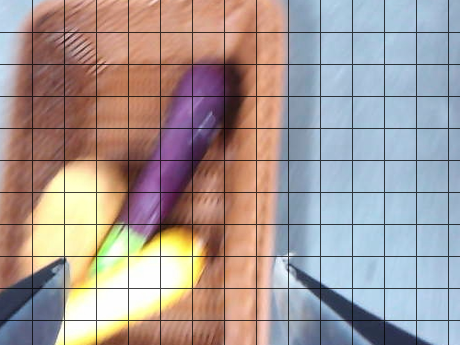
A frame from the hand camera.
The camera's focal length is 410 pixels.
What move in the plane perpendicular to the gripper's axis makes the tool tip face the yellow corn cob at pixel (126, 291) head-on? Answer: left 3.4 centimetres, down 8.9 centimetres
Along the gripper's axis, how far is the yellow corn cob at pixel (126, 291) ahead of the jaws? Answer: 11.3 centimetres
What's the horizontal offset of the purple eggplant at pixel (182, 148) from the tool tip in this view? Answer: right 0.2 centimetres
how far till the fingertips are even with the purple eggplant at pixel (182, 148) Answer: 14.7 centimetres
